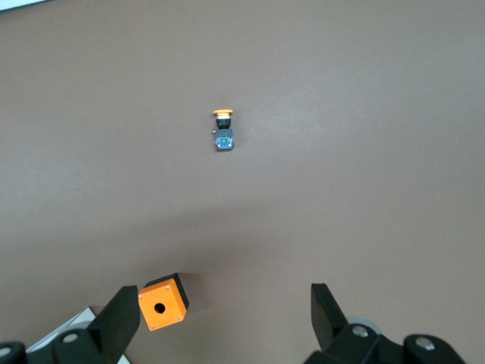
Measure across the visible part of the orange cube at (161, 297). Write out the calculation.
Real span ≈ 8.5 cm
Opposite edges: (156, 283), (170, 324)
Span in the image = sqrt((170 - 156)^2 + (324 - 283)^2) = 43 px
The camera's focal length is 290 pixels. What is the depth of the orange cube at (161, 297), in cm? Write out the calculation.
Depth = focal length * real span / span in the image = 290 * 8.5 / 43 = 57.3 cm
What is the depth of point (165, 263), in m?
0.627
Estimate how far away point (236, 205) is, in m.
0.613
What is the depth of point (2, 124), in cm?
61.0
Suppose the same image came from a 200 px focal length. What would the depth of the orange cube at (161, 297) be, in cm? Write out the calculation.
Depth = focal length * real span / span in the image = 200 * 8.5 / 43 = 39.5 cm
